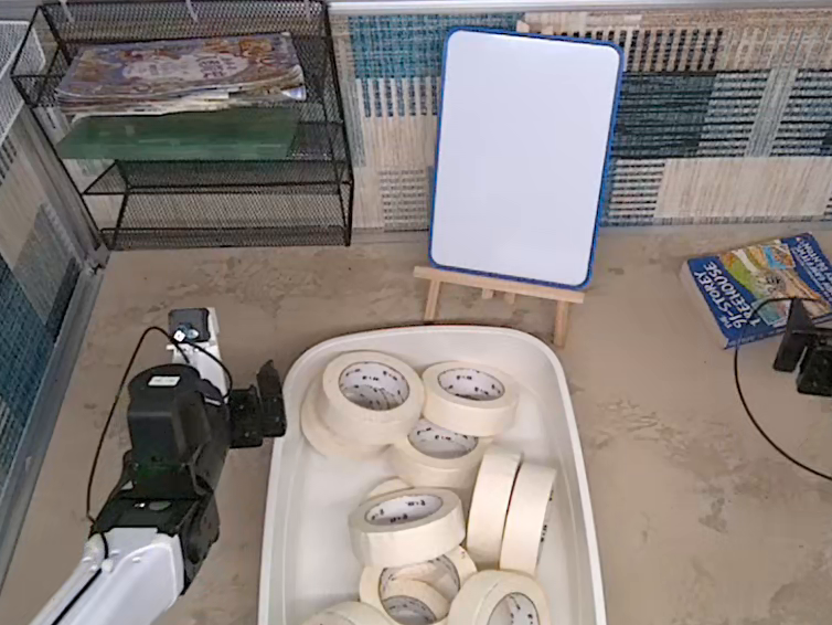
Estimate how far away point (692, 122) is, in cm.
115.1
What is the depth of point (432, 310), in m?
1.125
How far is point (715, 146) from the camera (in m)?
1.177
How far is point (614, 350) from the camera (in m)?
1.116
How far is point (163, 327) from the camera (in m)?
0.751
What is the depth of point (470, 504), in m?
0.846
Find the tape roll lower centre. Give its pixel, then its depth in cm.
(418, 594), 85.5 cm
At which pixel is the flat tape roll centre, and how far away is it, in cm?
(420, 522), 81.7 cm
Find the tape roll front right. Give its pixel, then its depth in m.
(501, 624), 0.858 m
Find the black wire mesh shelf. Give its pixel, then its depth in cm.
(223, 124), 106.0 cm
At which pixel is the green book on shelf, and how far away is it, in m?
(91, 135), 1.047 m
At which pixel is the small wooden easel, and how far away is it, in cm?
(563, 297), 105.7 cm
